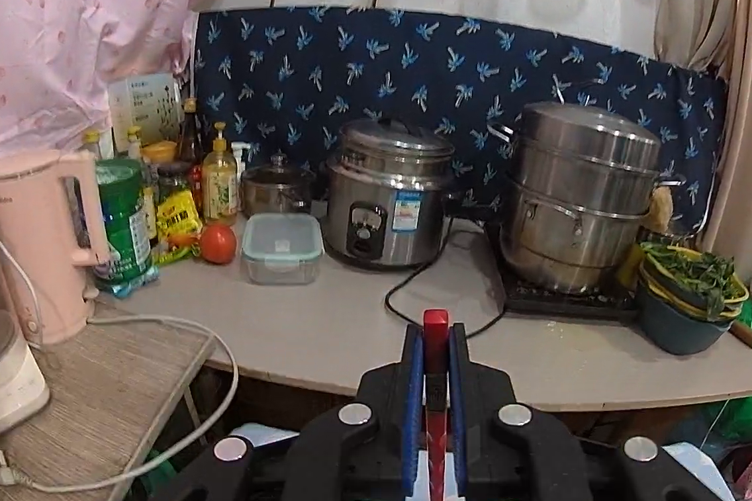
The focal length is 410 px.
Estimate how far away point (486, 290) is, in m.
0.794
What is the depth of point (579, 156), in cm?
62.9
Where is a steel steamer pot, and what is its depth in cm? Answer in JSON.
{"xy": [580, 210], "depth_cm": 64.3}
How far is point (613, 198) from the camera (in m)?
0.639
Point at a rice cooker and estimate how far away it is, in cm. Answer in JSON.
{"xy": [388, 210], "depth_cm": 72.8}
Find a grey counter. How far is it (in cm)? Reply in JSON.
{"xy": [316, 323], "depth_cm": 60.6}
